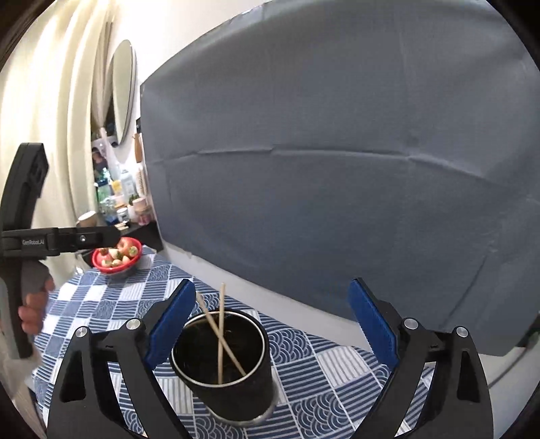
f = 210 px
From the dark metal cup located at (x=233, y=388) to the blue patterned cloth located at (x=321, y=355) it is 8.9 inches.
Looking through the camera, pixel (x=271, y=293) is about 18.4 inches away.
Pixel (x=217, y=97) is farther from the camera than the blue patterned cloth located at (x=321, y=355) by 1.8 inches.
Measured from the camera, the dark metal cup located at (x=233, y=388) is 5.4 inches away.
